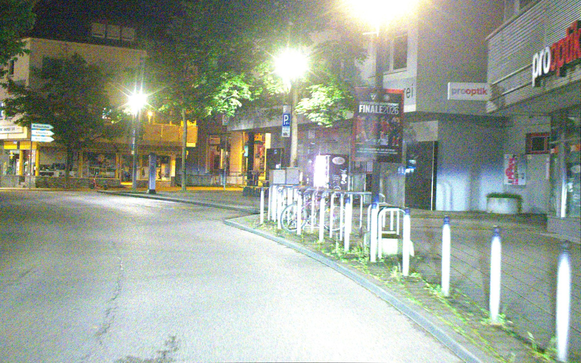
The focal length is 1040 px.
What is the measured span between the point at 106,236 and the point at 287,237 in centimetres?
389

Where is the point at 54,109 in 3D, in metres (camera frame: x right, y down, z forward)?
(-14.24, -4.16, 63.02)

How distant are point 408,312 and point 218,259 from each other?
6553 millimetres

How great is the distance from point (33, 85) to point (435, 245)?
51.9 metres

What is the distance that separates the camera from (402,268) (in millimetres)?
15000

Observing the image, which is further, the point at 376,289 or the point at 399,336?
the point at 376,289

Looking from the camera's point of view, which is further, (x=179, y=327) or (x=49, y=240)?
(x=49, y=240)

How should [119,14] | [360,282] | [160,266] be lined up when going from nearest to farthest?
[360,282]
[160,266]
[119,14]

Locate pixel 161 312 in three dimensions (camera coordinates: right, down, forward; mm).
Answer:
(-1363, 1432, 11119)

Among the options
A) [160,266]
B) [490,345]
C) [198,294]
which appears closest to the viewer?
[490,345]

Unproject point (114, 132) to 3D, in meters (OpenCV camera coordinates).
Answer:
(-10.54, -2.69, 62.69)

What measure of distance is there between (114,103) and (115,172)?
9301 mm

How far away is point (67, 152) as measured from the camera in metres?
69.2

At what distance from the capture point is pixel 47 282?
13599 mm

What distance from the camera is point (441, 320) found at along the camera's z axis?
33.2 ft

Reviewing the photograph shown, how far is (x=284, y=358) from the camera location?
8.54m

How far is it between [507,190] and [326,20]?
27.8 ft

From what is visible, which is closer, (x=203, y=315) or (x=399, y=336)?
(x=399, y=336)

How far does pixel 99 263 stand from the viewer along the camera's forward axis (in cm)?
1612

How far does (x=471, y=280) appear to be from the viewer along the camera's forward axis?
13.4 metres

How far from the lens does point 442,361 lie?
27.7ft

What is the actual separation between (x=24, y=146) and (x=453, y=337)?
6556cm

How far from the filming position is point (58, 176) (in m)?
68.9
